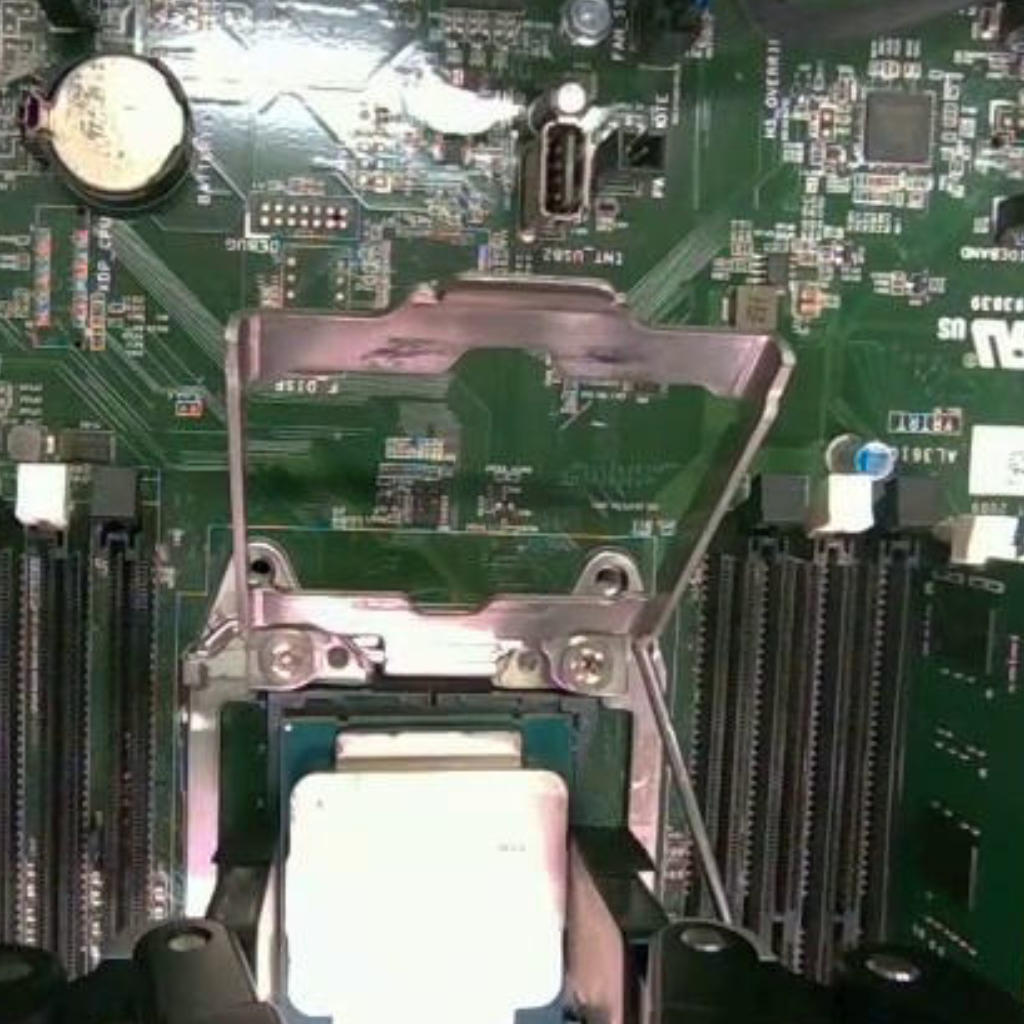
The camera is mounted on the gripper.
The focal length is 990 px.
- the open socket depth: 0.15m
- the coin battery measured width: 0.02m
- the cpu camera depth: 0.15m
